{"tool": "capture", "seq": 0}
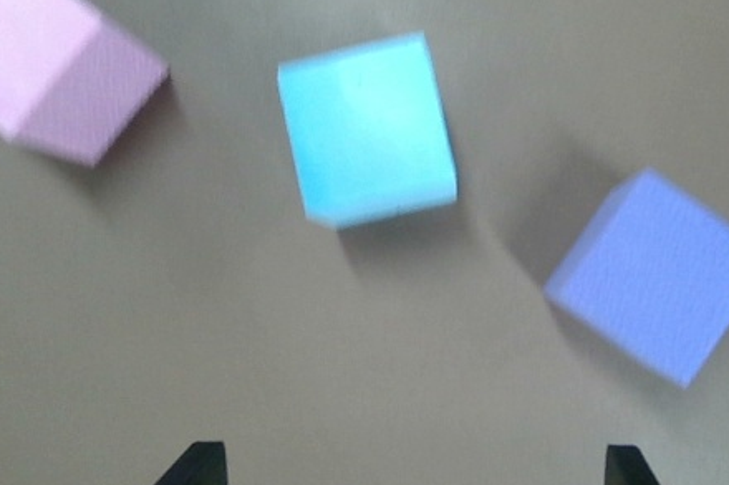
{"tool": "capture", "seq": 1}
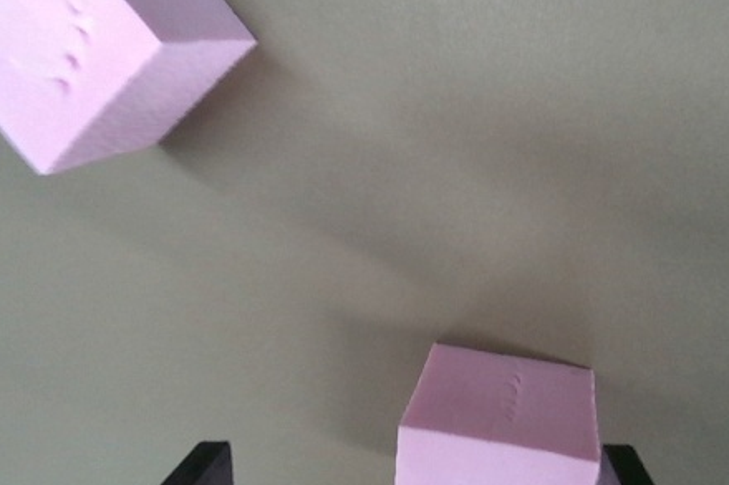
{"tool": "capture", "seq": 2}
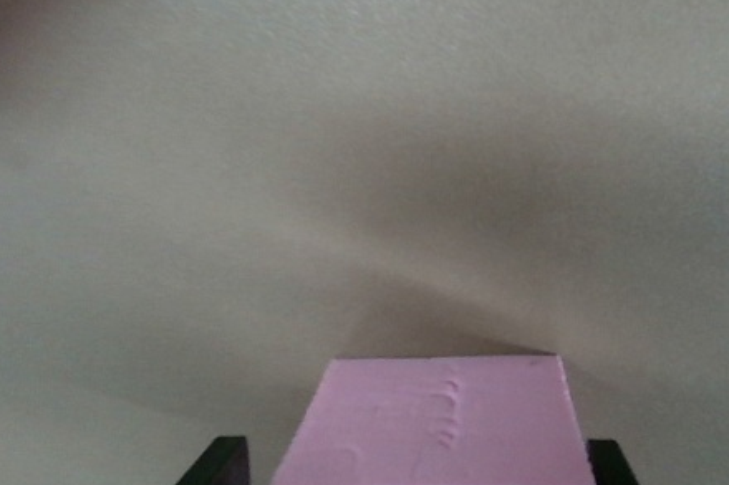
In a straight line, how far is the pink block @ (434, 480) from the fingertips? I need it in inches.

1.7 inches

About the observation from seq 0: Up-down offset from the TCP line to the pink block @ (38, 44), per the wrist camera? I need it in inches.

Up: 5.2 inches

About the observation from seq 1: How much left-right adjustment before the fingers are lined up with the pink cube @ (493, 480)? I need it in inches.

Right: 0.9 inches

